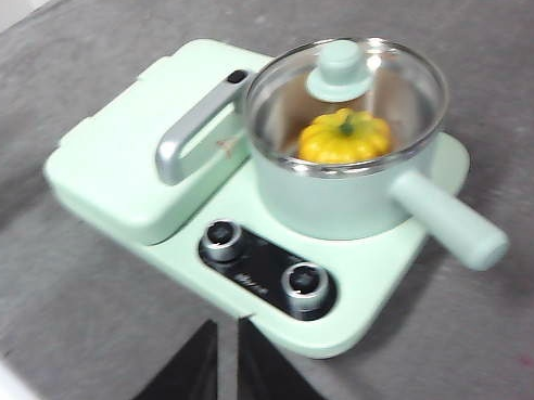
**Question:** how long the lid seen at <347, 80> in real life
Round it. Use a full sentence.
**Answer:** The maximum extent of the lid seen at <347, 80> is roughly 15 centimetres.

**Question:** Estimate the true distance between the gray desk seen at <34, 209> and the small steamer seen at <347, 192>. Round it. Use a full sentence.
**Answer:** The actual distance between the gray desk seen at <34, 209> and the small steamer seen at <347, 192> is close to 38 centimetres.

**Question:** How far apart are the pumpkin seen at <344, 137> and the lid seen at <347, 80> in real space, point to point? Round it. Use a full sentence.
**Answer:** Between the pumpkin seen at <344, 137> and the lid seen at <347, 80>, the distance is 5 centimetres.

